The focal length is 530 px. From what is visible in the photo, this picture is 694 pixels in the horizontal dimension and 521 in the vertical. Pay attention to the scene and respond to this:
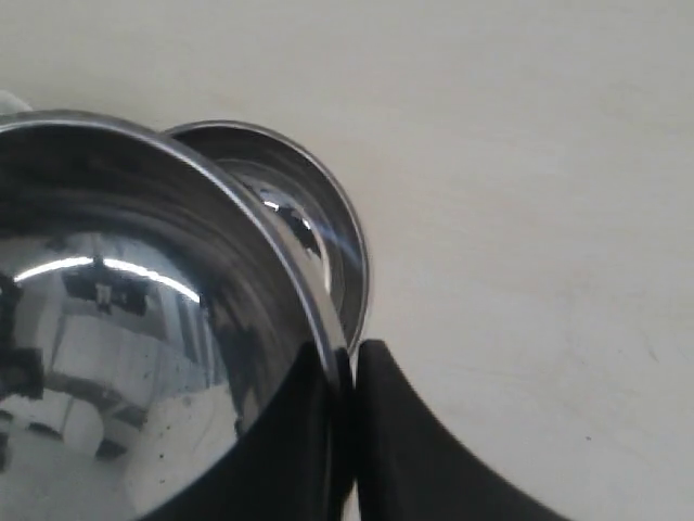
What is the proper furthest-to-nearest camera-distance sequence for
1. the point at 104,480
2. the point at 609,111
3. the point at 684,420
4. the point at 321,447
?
1. the point at 609,111
2. the point at 684,420
3. the point at 104,480
4. the point at 321,447

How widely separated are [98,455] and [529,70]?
9.95 inches

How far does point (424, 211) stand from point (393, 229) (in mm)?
19

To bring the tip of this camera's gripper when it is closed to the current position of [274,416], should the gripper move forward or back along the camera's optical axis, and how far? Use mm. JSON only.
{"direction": "back", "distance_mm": 36}

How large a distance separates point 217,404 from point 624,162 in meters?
0.219

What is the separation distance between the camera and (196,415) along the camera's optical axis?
0.476 feet

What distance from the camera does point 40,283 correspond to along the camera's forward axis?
0.147 m

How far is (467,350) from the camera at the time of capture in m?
0.261

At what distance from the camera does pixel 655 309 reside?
0.809 ft

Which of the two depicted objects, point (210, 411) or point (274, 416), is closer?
point (274, 416)

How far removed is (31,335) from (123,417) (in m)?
0.033

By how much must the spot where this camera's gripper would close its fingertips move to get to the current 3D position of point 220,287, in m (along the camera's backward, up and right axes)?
(-0.028, 0.019, -0.034)

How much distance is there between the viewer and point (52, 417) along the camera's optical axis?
0.144 m

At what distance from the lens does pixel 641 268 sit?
0.822 feet

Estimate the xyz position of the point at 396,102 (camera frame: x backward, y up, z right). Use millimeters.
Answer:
(-287, 74, 27)

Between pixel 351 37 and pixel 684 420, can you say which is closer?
pixel 684 420

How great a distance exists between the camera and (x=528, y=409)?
25.2 cm

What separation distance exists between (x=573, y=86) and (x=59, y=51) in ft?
0.993

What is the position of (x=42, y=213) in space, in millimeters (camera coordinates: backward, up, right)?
(-143, 7, -80)

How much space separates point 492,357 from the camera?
0.847 ft

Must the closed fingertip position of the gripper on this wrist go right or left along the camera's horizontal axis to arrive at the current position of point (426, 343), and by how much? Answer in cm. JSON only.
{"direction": "right", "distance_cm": 4.1}

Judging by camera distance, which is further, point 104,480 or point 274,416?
point 104,480

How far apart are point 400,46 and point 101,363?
0.223 m

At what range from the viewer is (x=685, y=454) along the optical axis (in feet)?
0.773

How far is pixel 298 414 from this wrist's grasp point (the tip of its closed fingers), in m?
0.036

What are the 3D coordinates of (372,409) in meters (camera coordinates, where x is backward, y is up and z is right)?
(-0.087, -0.027, 0.004)

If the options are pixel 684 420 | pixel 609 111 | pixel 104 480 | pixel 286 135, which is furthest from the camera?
pixel 286 135
